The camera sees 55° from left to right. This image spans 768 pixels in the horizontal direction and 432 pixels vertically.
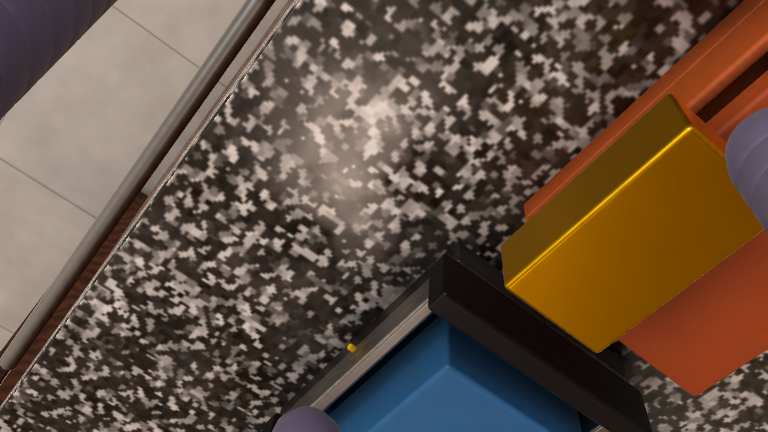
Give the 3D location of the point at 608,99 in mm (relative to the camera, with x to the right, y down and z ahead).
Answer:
(98, -51, 323)

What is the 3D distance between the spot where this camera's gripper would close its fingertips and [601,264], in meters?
0.140

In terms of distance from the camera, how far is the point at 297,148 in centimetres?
34.7

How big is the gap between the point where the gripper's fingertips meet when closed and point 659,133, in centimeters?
13.4

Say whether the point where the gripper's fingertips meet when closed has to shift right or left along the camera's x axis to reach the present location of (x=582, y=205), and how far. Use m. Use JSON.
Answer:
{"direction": "right", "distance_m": 0.066}

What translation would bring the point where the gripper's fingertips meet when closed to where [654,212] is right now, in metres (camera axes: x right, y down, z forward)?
(0.088, 0.003, 0.104)

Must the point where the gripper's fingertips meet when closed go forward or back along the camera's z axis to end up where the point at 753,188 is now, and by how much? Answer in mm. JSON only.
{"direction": "back", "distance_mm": 24}

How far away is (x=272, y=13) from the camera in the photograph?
1.258 metres

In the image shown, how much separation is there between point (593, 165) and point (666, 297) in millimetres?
54

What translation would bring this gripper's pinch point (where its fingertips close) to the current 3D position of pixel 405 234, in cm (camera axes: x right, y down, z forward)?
(0.9, 1.3, 22.8)

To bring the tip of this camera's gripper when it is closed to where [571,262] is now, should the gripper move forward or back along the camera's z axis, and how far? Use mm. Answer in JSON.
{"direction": "forward", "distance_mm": 117}

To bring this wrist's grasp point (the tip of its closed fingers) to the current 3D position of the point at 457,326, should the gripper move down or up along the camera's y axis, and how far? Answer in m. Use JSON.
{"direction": "down", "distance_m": 0.054}

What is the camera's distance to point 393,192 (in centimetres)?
35.6

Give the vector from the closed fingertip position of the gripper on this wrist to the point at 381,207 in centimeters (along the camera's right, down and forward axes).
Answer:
(-0.3, 0.0, 22.0)

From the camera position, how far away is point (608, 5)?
0.991 ft

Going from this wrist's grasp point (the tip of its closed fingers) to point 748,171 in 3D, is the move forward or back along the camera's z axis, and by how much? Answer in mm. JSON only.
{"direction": "back", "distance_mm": 23}

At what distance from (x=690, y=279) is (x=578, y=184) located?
0.051m

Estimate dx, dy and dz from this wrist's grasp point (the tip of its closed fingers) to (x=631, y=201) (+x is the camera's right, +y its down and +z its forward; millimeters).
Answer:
(80, -1, 103)

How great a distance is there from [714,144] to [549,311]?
0.082 m

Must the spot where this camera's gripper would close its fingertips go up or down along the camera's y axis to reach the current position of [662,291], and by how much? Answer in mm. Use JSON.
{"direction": "down", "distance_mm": 31}
